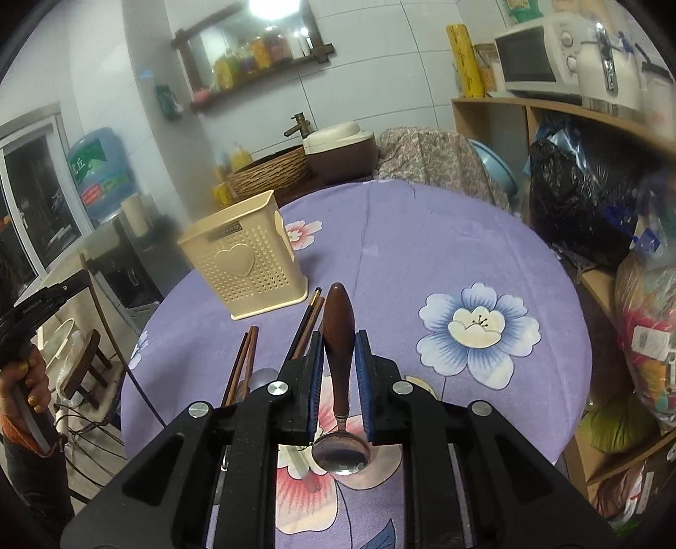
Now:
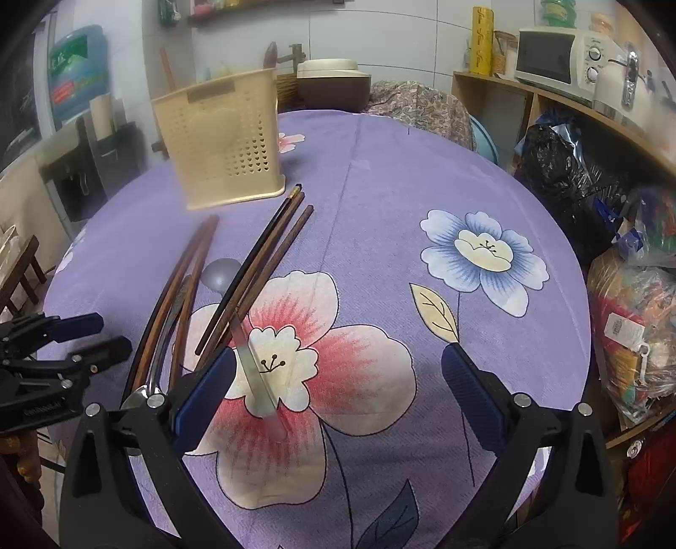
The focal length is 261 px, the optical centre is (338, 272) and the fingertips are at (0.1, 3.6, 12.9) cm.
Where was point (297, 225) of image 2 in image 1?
[318, 333]
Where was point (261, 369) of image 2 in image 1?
[298, 448]
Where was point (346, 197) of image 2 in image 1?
[358, 295]
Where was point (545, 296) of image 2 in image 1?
[533, 360]
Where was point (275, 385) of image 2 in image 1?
[307, 458]
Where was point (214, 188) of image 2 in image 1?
[249, 301]
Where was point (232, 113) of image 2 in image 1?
[245, 247]
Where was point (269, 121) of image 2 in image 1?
[277, 246]
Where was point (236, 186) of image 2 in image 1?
[266, 298]
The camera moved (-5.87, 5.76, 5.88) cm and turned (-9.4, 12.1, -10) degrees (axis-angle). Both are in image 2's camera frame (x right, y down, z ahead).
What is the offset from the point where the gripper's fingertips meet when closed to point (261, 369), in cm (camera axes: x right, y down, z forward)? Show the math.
In image 1: (298, 448)
Lens distortion: too large to triangulate
Estimated depth ≈ 15.1 cm
Right of the camera ≈ -4.9 cm
Down from the camera ≈ 6.1 cm
Offset = (right, down, depth) - fingertips = (-4.9, 6.1, 15.1) - (0.1, 3.6, 12.9) = (-5.0, 2.5, 2.2) cm
Between the fingers? no
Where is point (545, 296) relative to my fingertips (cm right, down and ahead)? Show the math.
In image 1: (533, 360)
Lens distortion: too large to triangulate
Estimated depth ≈ 18.2 cm
Right of the camera ≈ 18.9 cm
Down from the camera ≈ 2.2 cm
Offset = (right, down, depth) - fingertips = (18.9, 2.2, 18.2) - (0.1, 3.6, 12.9) = (18.8, -1.4, 5.3) cm
Between the fingers? no
